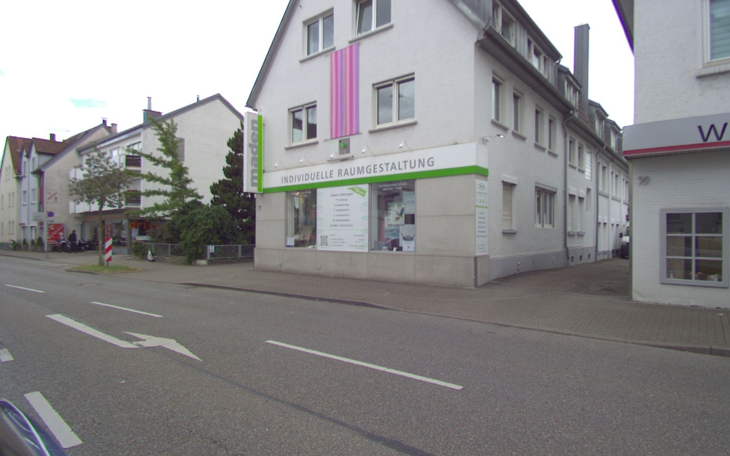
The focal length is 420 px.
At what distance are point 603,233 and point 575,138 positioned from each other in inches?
314

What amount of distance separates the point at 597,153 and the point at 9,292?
25.8 metres

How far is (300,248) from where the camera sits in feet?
54.8

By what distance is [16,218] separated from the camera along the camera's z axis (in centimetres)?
4357

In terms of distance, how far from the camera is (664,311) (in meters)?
7.72

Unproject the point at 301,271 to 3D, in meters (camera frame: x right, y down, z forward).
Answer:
(-2.34, 1.56, 15.26)

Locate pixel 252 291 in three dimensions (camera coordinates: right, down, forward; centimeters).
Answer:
(-314, 174, 1163)

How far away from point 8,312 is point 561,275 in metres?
14.7

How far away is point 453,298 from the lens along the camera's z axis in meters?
9.82

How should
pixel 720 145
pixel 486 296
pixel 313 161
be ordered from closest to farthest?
1. pixel 720 145
2. pixel 486 296
3. pixel 313 161

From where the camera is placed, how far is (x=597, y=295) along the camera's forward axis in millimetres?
9653

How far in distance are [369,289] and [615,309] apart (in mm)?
5683

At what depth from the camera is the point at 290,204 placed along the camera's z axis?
16.1 m

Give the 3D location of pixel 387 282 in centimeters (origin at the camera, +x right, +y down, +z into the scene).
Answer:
(69, 160, 1257)

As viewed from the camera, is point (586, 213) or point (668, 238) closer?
point (668, 238)

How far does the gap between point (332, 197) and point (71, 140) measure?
45620mm

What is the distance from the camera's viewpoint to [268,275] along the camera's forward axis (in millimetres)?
15358

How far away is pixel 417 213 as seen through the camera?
12.2 m

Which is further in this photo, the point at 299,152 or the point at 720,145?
the point at 299,152

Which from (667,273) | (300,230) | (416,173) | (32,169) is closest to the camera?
(667,273)

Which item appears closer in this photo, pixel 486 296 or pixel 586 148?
pixel 486 296

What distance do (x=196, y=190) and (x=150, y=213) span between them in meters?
3.12

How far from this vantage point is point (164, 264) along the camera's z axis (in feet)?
71.5
